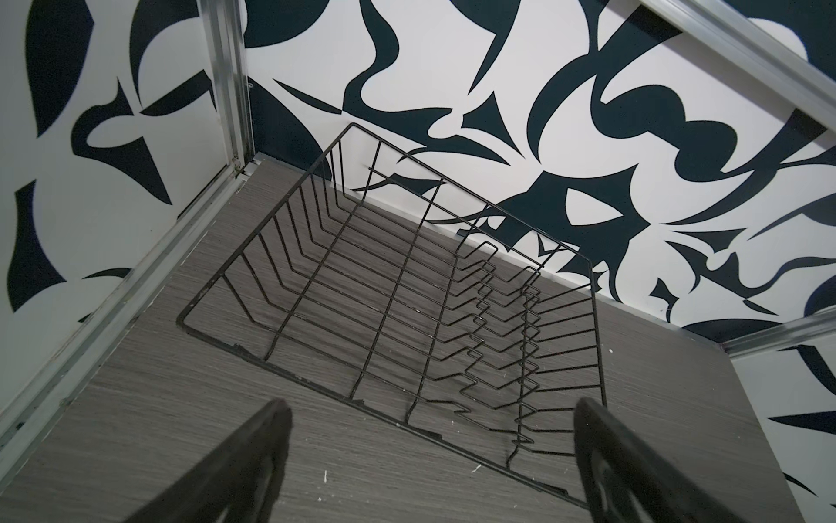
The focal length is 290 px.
Relative to where the hand is now, is the dish rack @ (416, 320) left or right?
=> left
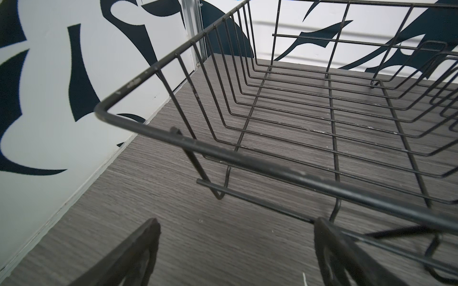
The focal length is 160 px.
Relative to where the hand is now, is the dish rack @ (369, 100) left or right?
=> right
